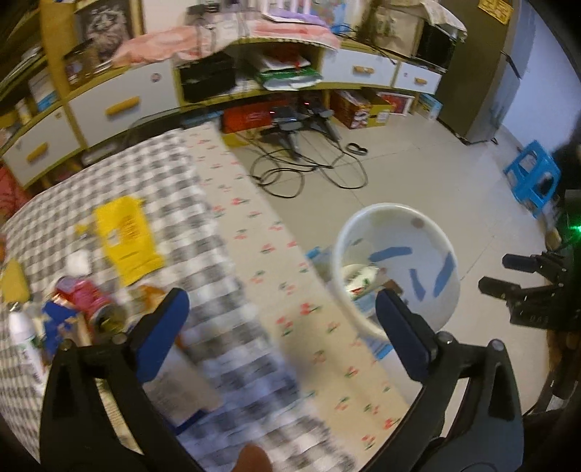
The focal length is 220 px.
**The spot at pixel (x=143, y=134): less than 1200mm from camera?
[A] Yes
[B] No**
[A]

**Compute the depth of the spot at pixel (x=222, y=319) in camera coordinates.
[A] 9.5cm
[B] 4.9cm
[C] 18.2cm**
[C]

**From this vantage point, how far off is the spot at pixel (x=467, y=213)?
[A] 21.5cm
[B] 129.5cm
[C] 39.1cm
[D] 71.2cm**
[D]

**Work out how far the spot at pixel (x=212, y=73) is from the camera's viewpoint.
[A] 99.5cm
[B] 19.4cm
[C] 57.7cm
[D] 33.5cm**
[C]

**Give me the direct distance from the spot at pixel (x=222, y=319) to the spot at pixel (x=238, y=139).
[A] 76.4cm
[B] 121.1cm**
[A]

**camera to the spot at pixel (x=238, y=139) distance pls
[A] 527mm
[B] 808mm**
[B]

